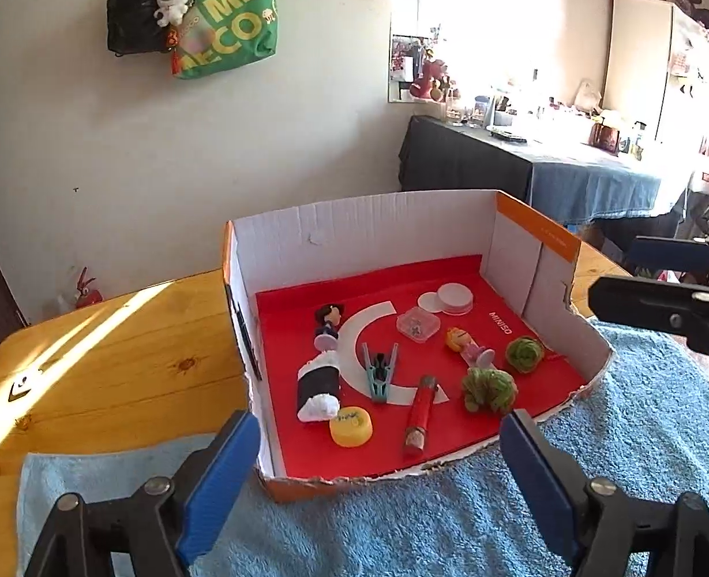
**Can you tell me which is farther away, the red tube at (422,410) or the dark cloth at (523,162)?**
dark cloth

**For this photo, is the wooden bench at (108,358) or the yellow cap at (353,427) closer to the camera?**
yellow cap

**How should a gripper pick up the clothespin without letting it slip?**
Close gently across its two sides and lift it straight up.

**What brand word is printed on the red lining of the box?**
MINISO

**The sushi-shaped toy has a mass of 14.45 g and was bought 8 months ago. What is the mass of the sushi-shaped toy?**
The sushi-shaped toy has a mass of 14.45 g.

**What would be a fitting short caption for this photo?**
Small objects in a red-lined cardboard box

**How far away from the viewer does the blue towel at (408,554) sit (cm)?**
16.8

